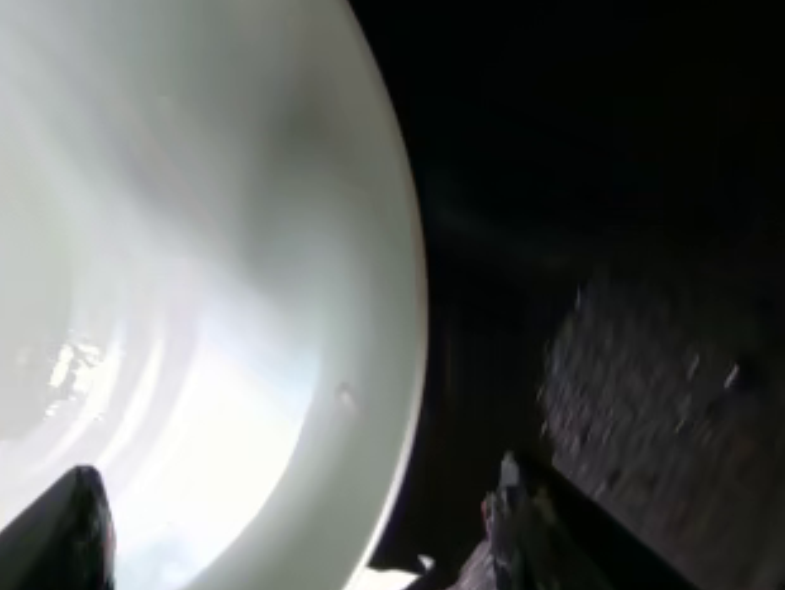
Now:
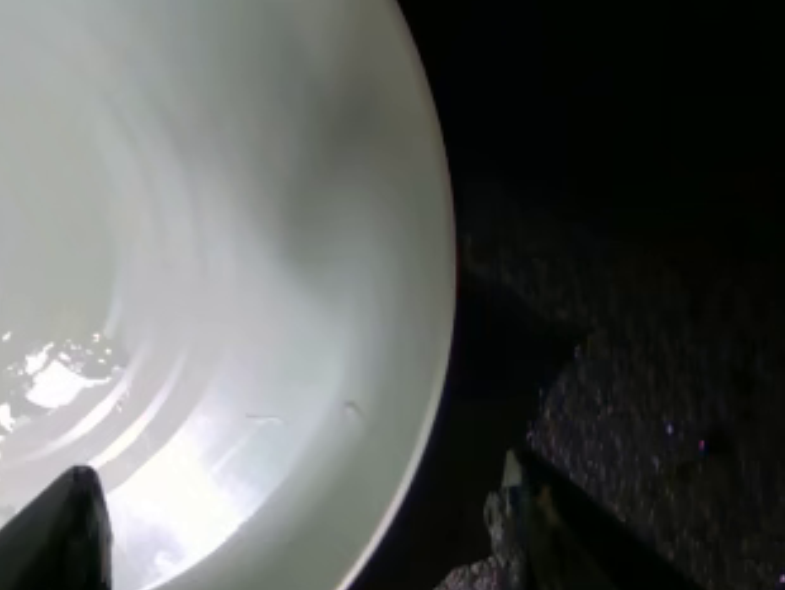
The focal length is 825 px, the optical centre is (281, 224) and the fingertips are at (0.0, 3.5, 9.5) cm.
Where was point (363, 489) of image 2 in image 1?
[364, 472]
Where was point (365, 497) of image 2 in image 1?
[367, 480]
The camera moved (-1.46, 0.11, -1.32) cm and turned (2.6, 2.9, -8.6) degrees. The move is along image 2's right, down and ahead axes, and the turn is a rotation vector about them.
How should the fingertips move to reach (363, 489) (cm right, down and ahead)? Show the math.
Same point in image 1: (364, 472)
Lens distortion: small
With the camera's turn undone = (364, 472) rotated by (-2.6, -2.9, 8.6) degrees = (282, 519)
Disparity in x = 282 - 363 = -81 px
Pixels from centre = 282 - 281 = 1 px
Depth = (focal length × move right - pixels from centre × move ahead) / disparity = (825 × (-1.46) - 1 × (-1.32)) / (-81) = (-1204.5 - (-1.32)) / (-81) = -1203.18 / (-81) = 14.9 cm
Right of the camera = (x - centre x) × depth / focal length = (363 - 281) × 14.9 / 825 = 1.5 cm
Down from the camera = (y - centre y) × depth / focal length = (489 - 224) × 14.9 / 825 = 4.8 cm
From the fingertips = (right, down, depth) - fingertips = (1.5, 4.8, 14.9) - (0.0, 3.5, 9.5) = (1.5, 1.3, 5.4) cm
Between the fingers? no
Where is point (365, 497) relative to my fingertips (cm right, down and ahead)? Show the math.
Same point in image 1: (367, 480)
Lens distortion: small
With the camera's turn undone = (367, 480) rotated by (-2.6, -2.9, 8.6) degrees = (284, 528)
Disparity in x = 284 - 365 = -81 px
Pixels from centre = 284 - 281 = 3 px
Depth = (focal length × move right - pixels from centre × move ahead) / disparity = (825 × (-1.46) - 3 × (-1.32)) / (-81) = (-1204.5 - (-3.96)) / (-81) = -1200.54 / (-81) = 14.8 cm
Right of the camera = (x - centre x) × depth / focal length = (365 - 281) × 14.8 / 825 = 1.5 cm
Down from the camera = (y - centre y) × depth / focal length = (497 - 224) × 14.8 / 825 = 4.9 cm
From the fingertips = (right, down, depth) - fingertips = (1.5, 4.9, 14.8) - (0.0, 3.5, 9.5) = (1.5, 1.4, 5.3) cm
Between the fingers? no
